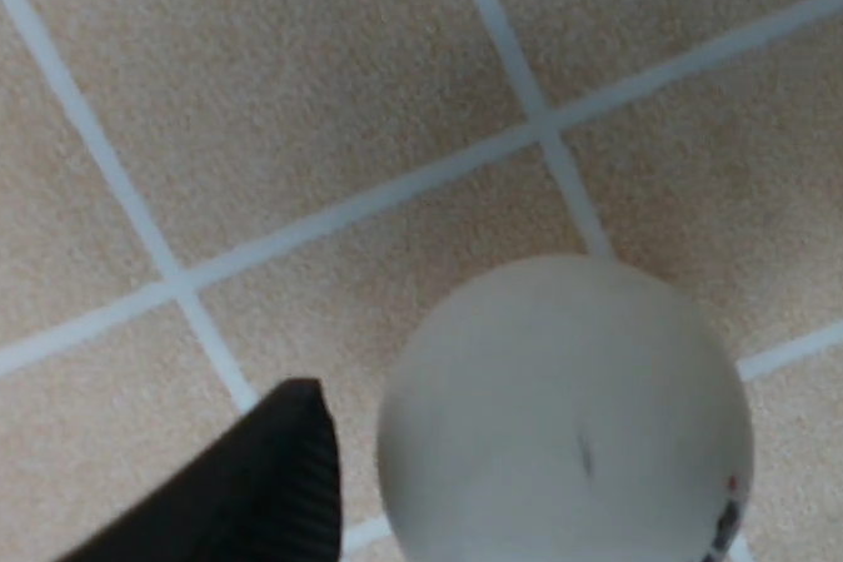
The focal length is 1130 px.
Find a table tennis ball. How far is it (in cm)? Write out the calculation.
Pixel: (563, 426)
Endpoints: (378, 435), (751, 435)
Span in the image = 751 - 378 = 373 px
Physical span ~ 3.7 cm
Depth = focal length * physical span / span in the image = 1130 * 3.7 / 373 = 11.2 cm
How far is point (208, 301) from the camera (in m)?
0.136
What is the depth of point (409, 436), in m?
0.110
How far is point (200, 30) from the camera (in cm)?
12.8
